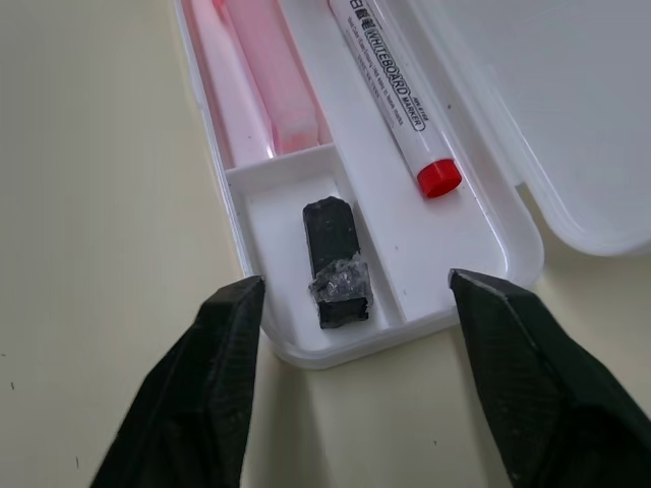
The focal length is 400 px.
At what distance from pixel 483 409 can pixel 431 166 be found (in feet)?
0.266

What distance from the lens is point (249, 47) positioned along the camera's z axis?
153 mm

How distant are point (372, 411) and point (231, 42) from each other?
0.496 ft

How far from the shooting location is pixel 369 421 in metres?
0.117

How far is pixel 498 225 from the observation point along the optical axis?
140 mm

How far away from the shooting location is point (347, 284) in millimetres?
116

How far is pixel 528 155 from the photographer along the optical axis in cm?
13.4

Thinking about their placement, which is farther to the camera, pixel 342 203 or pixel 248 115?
pixel 248 115

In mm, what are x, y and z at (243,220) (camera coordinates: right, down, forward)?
(-27, -8, 140)

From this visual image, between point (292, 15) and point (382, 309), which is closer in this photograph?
point (382, 309)

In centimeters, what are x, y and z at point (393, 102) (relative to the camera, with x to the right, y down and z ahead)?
(2.7, -5.2, 14.8)

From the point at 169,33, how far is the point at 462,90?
12.3 centimetres

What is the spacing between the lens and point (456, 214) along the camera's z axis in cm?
14.2

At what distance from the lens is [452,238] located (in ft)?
0.455

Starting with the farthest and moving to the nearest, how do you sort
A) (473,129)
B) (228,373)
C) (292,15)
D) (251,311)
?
(292,15) > (473,129) > (251,311) > (228,373)

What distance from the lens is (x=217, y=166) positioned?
0.472 feet

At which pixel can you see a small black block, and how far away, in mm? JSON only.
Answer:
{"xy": [336, 263], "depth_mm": 119}

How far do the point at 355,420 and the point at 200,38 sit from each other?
15.9cm
